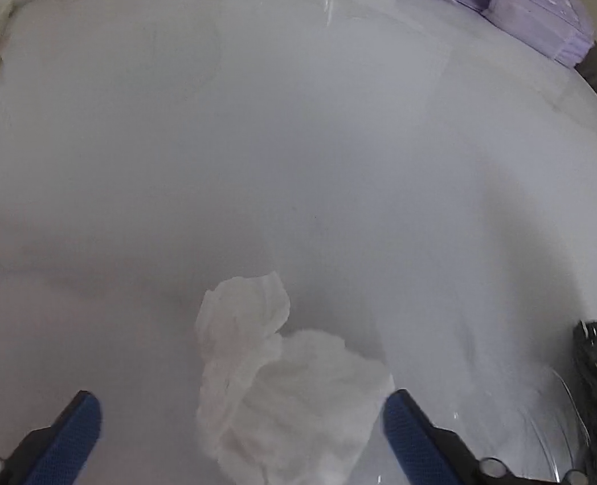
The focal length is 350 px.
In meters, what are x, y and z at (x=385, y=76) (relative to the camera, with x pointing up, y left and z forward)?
(0.144, -0.079, 0.274)

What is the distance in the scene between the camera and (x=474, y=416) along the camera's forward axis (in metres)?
0.156

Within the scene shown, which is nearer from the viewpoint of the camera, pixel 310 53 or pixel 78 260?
pixel 78 260

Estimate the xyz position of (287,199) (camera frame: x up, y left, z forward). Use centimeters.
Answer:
(2.5, 0.6, 20.2)

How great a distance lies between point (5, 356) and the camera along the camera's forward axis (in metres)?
0.139

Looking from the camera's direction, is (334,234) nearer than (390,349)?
No

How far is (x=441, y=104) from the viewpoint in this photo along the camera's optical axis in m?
0.267

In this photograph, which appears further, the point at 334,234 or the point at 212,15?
the point at 212,15

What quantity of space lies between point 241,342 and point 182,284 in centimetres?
5.4

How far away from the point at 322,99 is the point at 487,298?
175mm

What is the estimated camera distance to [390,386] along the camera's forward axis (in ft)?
0.504

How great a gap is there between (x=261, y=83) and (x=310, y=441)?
0.785ft

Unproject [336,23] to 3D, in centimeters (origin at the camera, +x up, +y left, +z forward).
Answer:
(22.8, -4.8, 31.3)

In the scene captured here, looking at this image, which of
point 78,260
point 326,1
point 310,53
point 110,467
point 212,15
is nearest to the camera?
point 110,467

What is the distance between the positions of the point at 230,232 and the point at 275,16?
26.0 centimetres

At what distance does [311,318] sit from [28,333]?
157mm

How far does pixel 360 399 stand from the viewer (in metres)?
0.140

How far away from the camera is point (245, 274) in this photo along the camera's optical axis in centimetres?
17.8

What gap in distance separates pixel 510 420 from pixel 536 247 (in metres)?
0.122

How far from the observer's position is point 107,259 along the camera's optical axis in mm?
173

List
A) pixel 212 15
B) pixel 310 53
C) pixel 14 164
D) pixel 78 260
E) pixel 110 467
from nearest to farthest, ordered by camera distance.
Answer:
pixel 110 467 < pixel 78 260 < pixel 14 164 < pixel 310 53 < pixel 212 15

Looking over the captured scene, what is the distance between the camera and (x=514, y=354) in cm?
17.5

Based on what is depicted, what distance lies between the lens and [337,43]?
0.958 feet
